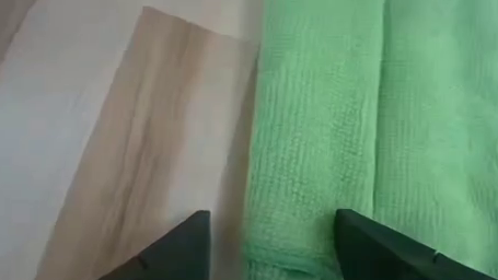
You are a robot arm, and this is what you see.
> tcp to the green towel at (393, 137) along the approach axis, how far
2.4 centimeters
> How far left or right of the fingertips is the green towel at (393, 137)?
Right by 4.3 centimeters
